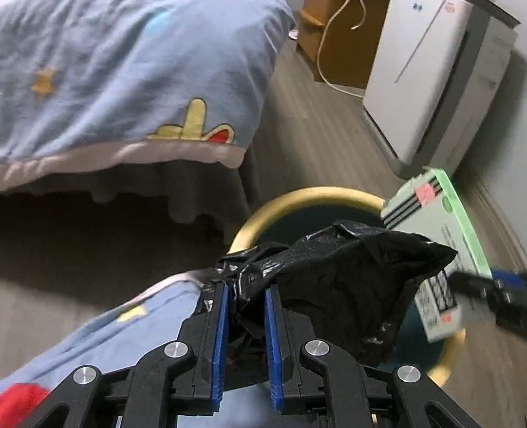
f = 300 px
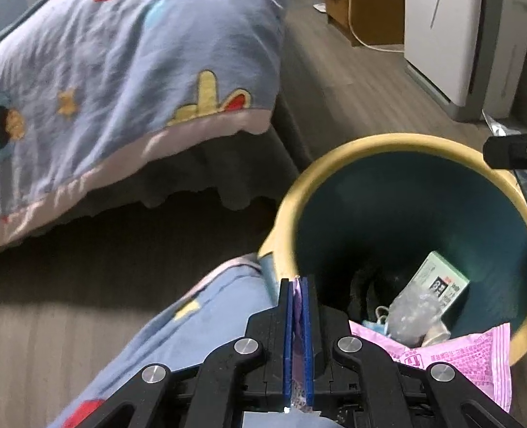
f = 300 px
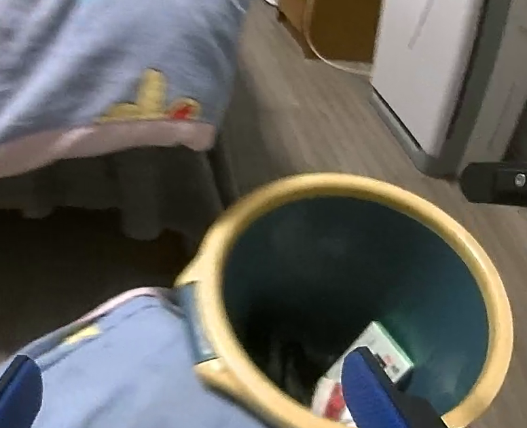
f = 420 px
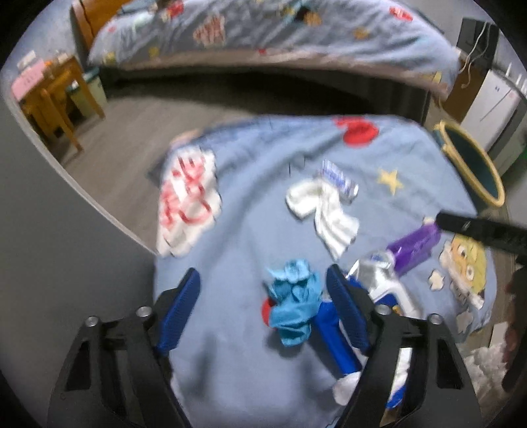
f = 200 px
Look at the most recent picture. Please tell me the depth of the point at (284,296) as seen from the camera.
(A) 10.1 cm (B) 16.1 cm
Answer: B
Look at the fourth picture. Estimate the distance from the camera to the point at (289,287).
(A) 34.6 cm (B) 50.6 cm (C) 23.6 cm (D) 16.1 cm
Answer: D
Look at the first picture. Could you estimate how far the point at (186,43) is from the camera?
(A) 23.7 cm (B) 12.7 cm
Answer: A
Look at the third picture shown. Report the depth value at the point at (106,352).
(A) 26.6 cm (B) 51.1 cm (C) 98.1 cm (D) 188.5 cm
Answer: A
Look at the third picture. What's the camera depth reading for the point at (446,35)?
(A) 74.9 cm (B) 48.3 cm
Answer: A
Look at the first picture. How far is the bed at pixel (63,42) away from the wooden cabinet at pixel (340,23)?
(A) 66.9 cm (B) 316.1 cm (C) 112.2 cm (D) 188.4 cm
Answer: C
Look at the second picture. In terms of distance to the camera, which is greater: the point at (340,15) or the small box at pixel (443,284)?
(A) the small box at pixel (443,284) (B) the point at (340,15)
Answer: B
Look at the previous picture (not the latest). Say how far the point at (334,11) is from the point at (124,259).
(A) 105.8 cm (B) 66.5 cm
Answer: A
